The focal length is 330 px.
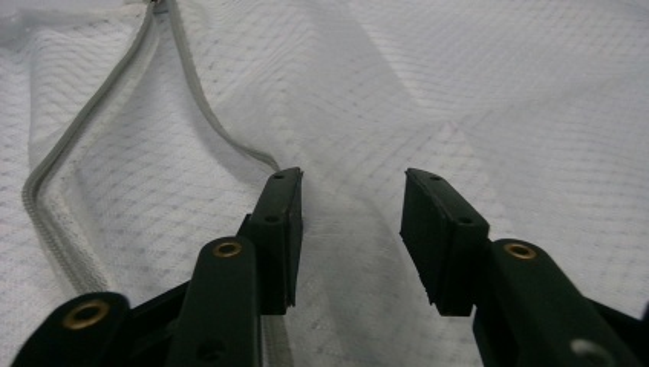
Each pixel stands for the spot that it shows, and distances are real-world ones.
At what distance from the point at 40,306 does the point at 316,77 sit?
0.458 feet

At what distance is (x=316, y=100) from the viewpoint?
0.156 m

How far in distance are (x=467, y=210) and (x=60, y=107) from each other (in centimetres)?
17.1

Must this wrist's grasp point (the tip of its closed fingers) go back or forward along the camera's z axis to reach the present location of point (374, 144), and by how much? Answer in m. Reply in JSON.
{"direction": "forward", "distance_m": 0.036}

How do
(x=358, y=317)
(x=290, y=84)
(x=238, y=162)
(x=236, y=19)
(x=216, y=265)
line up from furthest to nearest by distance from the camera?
(x=236, y=19), (x=290, y=84), (x=238, y=162), (x=358, y=317), (x=216, y=265)

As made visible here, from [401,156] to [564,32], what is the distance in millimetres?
155

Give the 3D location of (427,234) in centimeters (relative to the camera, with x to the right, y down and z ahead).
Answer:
(2.5, 1.2, 8.1)

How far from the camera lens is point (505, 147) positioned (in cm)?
15.6

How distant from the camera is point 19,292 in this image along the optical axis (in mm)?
108

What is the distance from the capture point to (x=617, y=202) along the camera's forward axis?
0.146 m

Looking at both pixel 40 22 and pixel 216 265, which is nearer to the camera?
pixel 216 265

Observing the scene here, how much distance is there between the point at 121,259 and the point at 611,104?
0.801 ft

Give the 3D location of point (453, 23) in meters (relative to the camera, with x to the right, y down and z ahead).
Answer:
(0.080, -0.098, 0.203)

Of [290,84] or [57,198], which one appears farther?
[290,84]

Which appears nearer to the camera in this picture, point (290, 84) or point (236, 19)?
point (290, 84)

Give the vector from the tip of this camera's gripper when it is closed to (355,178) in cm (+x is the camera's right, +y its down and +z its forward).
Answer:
(0.4, -0.9, 2.6)

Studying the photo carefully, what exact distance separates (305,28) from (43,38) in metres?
0.134

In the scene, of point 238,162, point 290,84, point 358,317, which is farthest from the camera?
point 290,84

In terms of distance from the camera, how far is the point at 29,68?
15.8 centimetres

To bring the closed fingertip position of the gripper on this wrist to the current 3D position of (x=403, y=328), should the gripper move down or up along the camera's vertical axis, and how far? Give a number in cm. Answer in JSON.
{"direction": "down", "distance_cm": 4.2}

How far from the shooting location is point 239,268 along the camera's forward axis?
63 mm

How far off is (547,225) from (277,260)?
0.121 meters

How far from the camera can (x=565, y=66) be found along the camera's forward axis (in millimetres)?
191

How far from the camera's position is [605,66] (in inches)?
7.64

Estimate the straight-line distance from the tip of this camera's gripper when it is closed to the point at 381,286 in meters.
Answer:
0.033

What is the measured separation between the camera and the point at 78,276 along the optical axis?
0.111 metres

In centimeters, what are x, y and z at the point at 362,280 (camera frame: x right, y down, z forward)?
(1.4, 3.5, 11.8)
